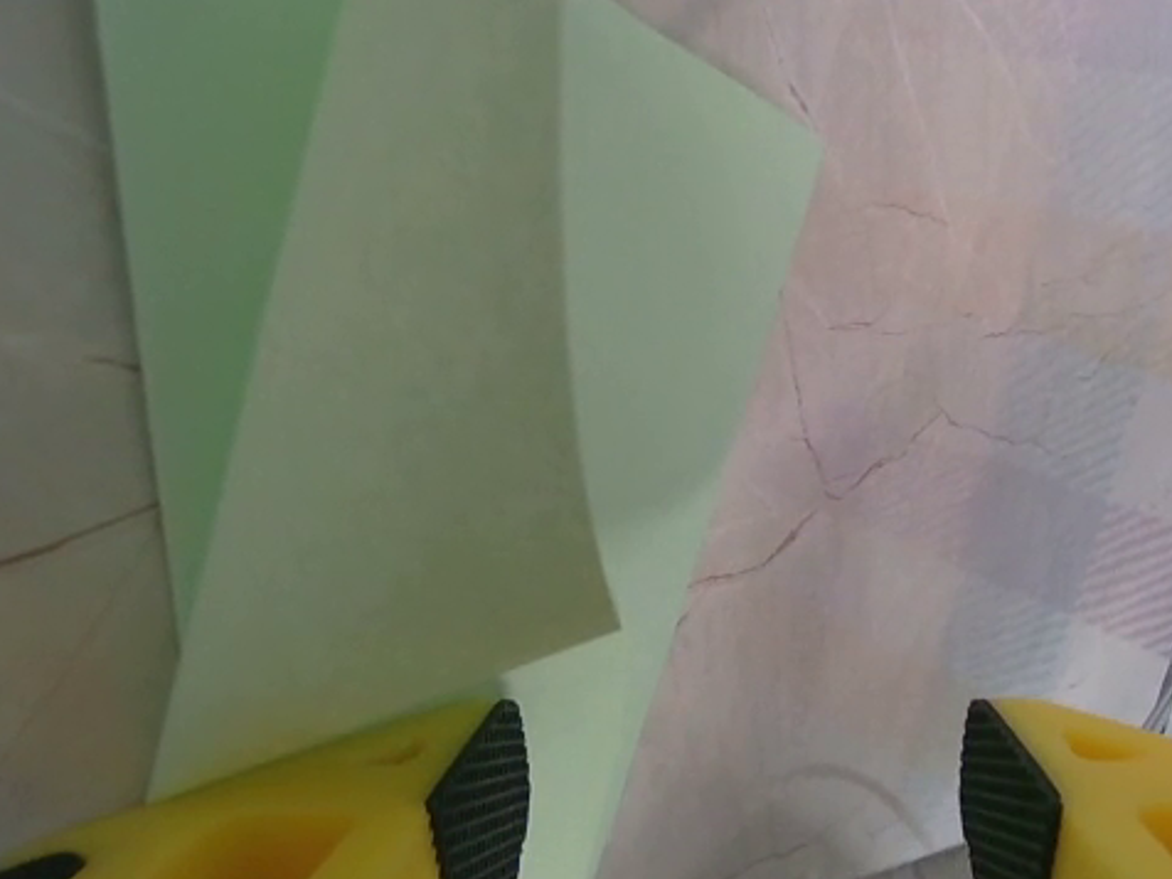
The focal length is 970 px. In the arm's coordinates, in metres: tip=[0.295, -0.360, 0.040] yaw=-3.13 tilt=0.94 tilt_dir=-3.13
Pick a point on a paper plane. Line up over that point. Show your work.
Paper plane: at (377, 284)
Going straight down, the gripper lands at: (567, 652)
Gap right in the picture ≈ -0.017 m
Gap up in the picture ≈ 0.048 m
Picture right, in the arm's axes = (cos(yaw), sin(yaw)) = (cos(-3.13), sin(-3.13)) = (-1.000, -0.012)
Picture up, in the arm's axes = (-sin(yaw), cos(yaw)) = (0.012, -1.000)
Move = gap right * picture right + gap up * picture up = -0.017 * (-1.000, -0.012) + 0.048 * (0.012, -1.000) = (0.018, -0.048) m
New position = tip + move = (0.295, -0.360) + (0.018, -0.048) = (0.313, -0.408) m
Length of the move = sqrt(0.018^2 + (-0.048)^2) = 0.051 m
Already lined up (within 0.02 m)? 0.051 >= 0.02, so no
